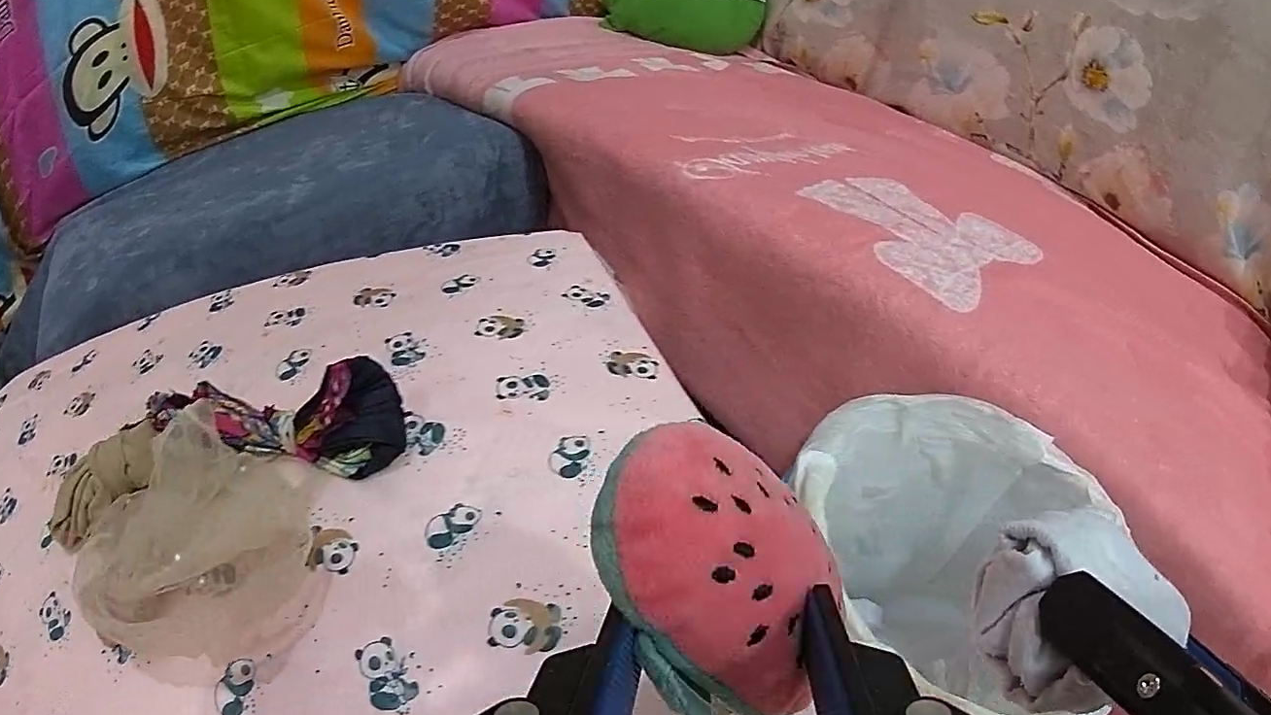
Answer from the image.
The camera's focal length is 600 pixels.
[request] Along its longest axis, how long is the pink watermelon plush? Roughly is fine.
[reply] Somewhere around 7 cm.
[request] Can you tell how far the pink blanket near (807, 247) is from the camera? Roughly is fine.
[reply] About 49 cm.
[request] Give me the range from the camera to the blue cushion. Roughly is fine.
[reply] I'd estimate 58 cm.
